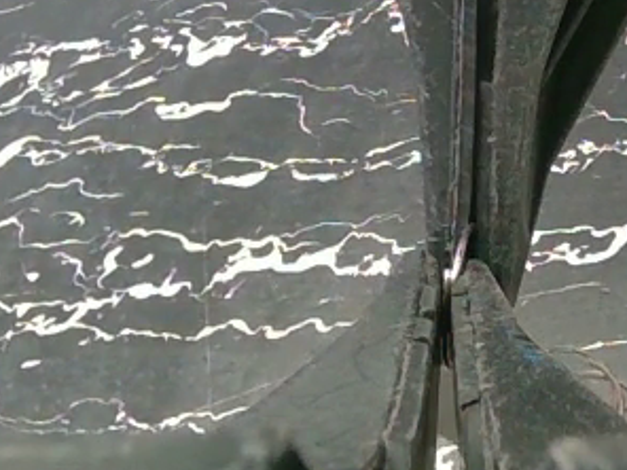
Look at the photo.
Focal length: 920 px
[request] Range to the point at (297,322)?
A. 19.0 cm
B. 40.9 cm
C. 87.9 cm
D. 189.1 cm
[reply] B
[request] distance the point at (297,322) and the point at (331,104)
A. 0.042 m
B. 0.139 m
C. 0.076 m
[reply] B
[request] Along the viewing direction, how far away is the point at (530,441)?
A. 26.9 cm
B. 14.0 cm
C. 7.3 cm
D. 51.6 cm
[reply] C
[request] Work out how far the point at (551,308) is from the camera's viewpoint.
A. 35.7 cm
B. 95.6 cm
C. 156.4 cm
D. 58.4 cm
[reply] A
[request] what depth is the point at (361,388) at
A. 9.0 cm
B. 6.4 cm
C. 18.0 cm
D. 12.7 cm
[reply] A
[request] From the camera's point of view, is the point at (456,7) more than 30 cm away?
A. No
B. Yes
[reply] A
